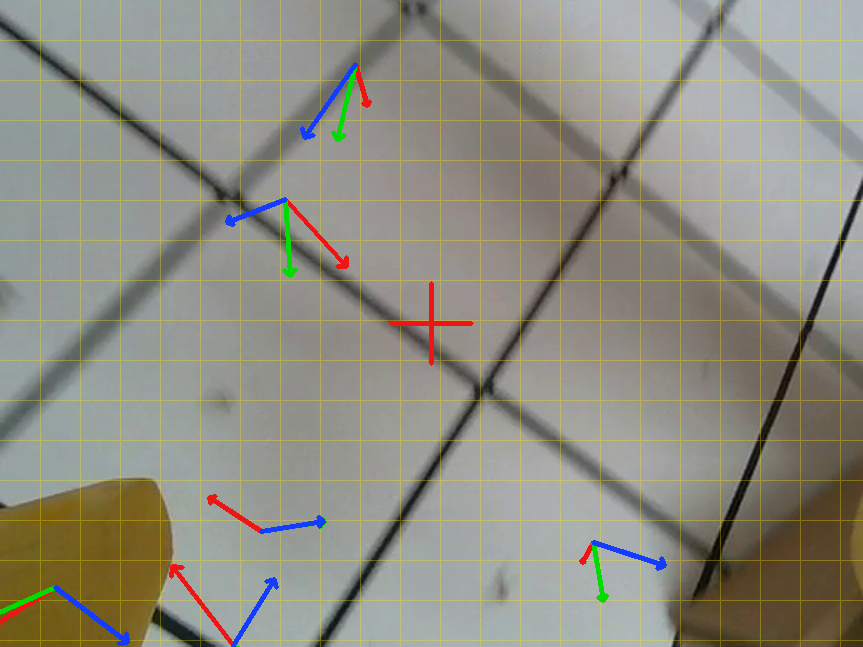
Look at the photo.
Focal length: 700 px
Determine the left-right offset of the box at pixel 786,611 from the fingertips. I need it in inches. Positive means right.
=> 3.2
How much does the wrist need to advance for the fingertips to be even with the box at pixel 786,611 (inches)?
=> 2.6
